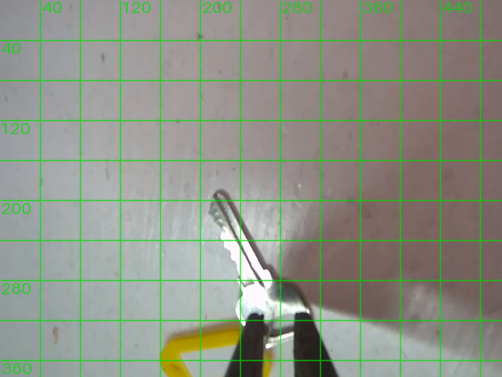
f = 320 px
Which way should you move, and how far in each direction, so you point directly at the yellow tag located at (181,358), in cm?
3.6 to the left, then 4.2 down

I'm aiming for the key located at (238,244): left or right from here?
left

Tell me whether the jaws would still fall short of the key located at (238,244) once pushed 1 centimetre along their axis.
yes

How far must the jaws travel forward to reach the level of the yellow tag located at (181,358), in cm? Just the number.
1.9

